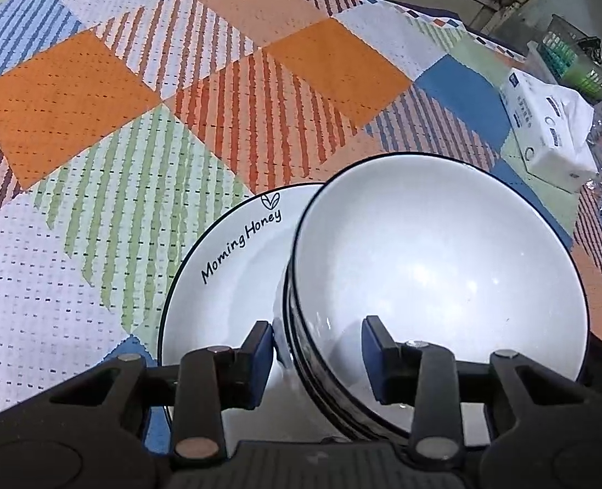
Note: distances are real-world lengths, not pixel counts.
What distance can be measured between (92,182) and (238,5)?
26.0cm

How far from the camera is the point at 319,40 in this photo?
38.5cm

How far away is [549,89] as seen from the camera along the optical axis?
1.346 ft

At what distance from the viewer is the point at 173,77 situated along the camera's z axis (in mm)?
303

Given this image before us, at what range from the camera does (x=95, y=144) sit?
0.830 feet

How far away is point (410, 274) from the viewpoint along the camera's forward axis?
0.182 m

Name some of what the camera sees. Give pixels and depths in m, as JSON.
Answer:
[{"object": "tissue pack", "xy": [545, 126], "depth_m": 0.372}, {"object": "green basket", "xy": [578, 59], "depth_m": 0.404}, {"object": "white plate", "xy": [228, 291], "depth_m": 0.197}]

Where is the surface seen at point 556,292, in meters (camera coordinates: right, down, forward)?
(0.107, 0.021, 0.148)

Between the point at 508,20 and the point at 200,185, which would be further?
the point at 508,20

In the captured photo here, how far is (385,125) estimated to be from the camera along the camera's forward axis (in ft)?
1.161

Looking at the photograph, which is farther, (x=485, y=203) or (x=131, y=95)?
(x=131, y=95)

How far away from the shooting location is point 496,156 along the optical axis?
39.2cm

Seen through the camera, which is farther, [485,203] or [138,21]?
[138,21]

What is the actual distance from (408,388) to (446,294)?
90mm

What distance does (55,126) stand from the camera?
24.8 centimetres

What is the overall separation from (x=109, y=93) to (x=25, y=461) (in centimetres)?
29.1

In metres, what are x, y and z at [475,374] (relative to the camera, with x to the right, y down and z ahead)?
(0.044, 0.033, 0.094)

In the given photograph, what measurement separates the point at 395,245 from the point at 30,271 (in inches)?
7.98
